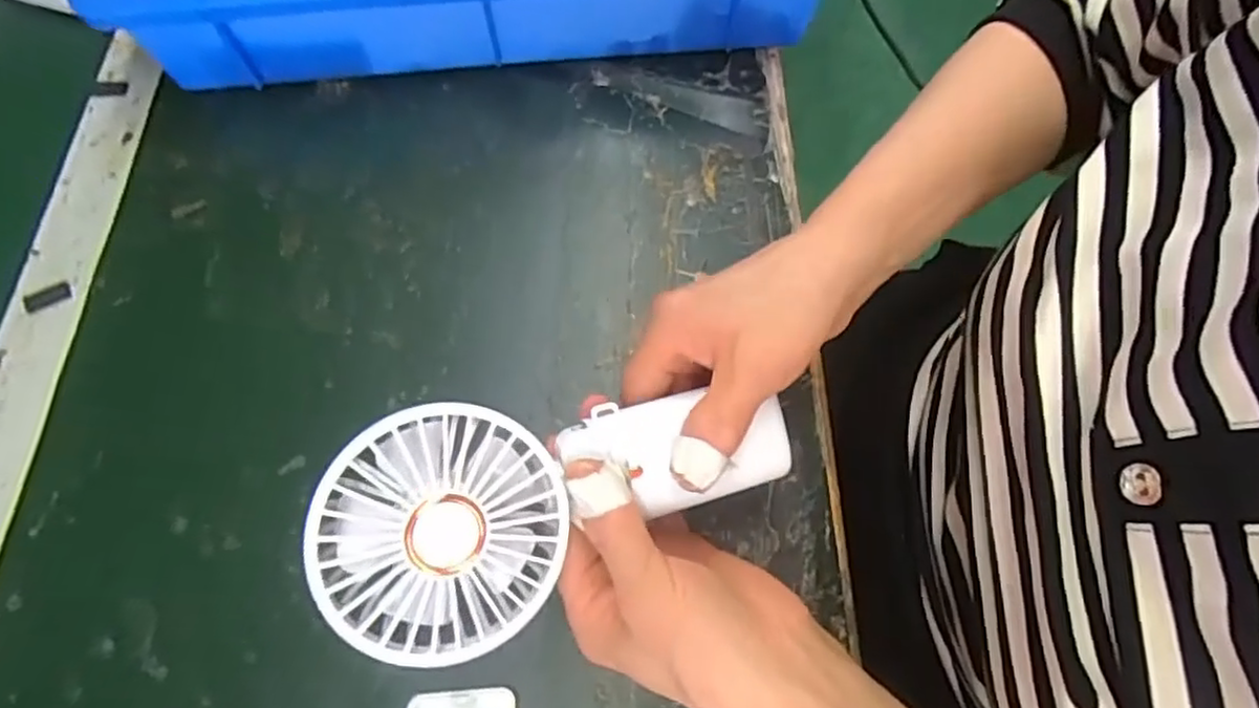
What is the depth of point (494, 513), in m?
0.244
